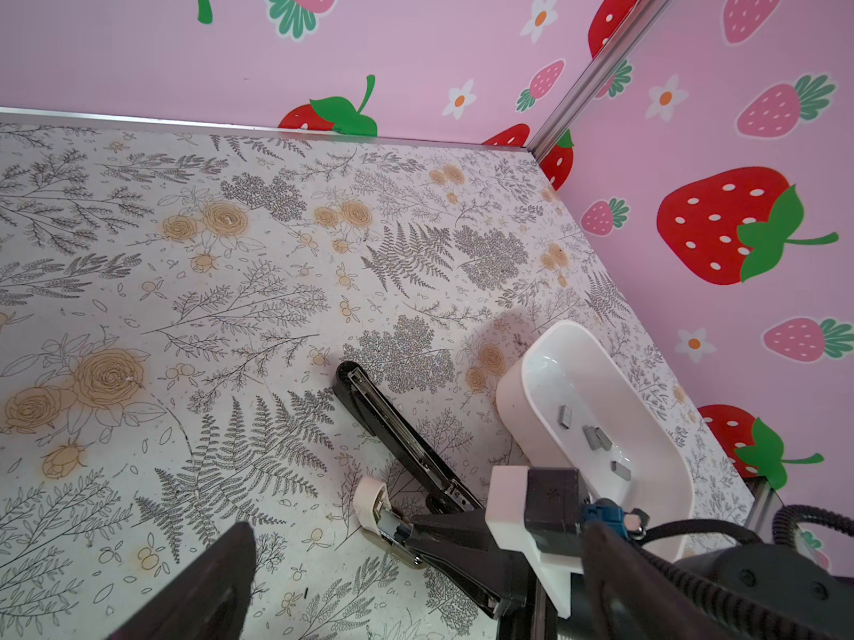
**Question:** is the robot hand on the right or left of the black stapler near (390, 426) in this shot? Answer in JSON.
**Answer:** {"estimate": "right"}

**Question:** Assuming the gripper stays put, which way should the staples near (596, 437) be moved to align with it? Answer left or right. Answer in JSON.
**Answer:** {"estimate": "left"}

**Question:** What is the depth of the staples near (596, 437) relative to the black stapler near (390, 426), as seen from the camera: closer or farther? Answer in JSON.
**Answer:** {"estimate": "farther"}

